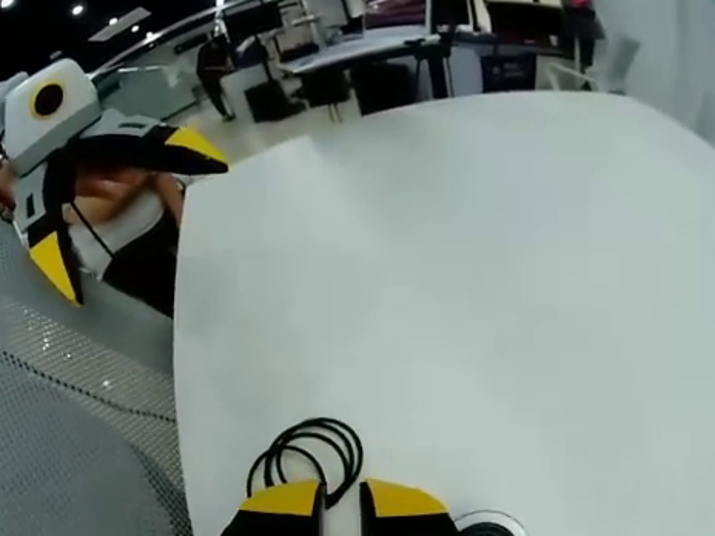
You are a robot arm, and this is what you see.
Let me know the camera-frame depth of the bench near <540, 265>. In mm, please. I'd estimate 203 millimeters.
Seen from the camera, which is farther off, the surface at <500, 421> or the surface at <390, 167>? The surface at <390, 167> is deeper.
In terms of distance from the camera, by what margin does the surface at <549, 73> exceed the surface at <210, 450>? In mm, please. It's 1137 millimeters farther away.
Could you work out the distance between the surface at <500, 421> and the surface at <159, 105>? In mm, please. It's about 5807 millimeters.
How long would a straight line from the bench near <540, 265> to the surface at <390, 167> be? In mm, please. It comes to 190 millimeters.
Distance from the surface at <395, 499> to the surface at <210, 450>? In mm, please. Close to 120 millimeters.
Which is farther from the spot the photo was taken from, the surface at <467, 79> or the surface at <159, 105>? The surface at <159, 105>, by depth.
